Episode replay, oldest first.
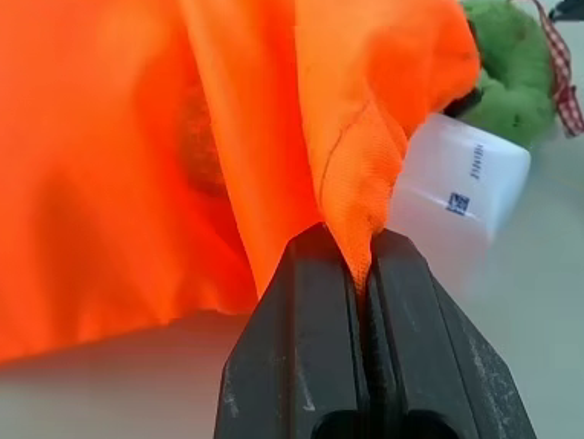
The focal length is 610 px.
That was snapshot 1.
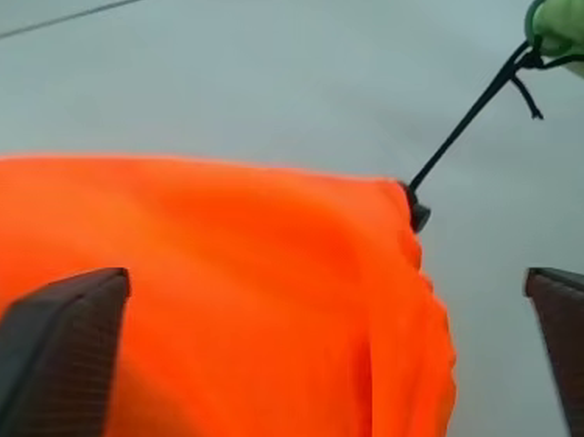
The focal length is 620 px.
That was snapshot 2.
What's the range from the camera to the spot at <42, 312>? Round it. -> 8 cm.
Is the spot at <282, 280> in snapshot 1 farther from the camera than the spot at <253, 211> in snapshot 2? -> No.
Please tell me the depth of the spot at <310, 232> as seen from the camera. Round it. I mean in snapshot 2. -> 16 cm.
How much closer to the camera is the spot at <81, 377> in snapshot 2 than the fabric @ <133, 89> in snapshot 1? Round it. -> 7 cm.
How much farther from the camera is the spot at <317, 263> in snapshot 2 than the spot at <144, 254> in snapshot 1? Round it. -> 2 cm.
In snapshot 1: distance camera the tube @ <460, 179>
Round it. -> 16 cm.
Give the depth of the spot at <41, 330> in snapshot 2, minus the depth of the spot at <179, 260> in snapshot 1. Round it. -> -7 cm.
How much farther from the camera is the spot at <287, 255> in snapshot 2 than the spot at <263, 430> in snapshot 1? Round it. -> 10 cm.
